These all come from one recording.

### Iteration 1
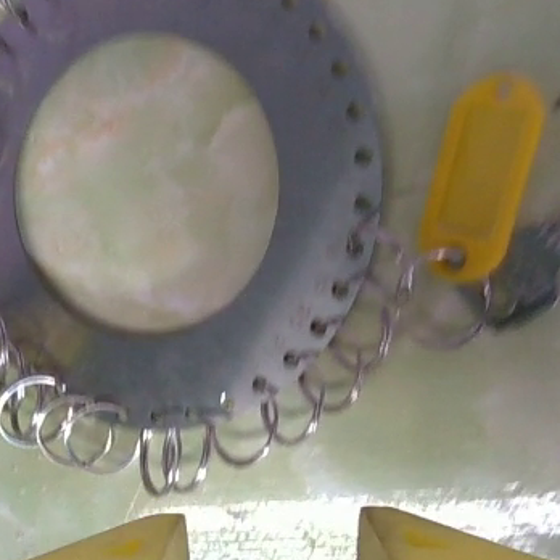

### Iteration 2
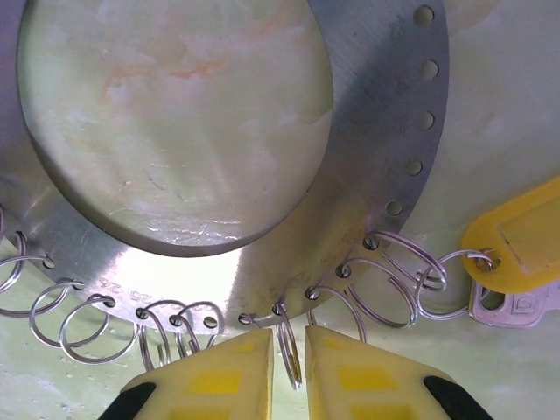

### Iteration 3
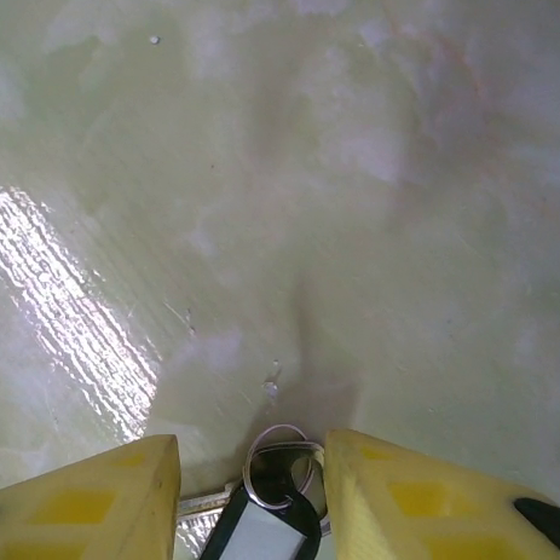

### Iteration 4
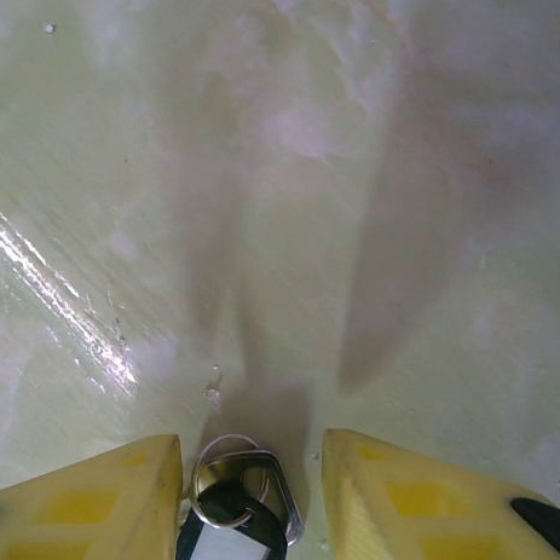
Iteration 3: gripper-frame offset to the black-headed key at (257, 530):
Right 0.2cm, down 3.0cm, forward 0.5cm.
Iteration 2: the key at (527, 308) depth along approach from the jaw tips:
0.7cm.
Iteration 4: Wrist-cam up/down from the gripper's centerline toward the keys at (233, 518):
Down.
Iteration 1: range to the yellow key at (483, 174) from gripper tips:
9.8cm.
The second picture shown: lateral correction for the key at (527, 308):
Right.
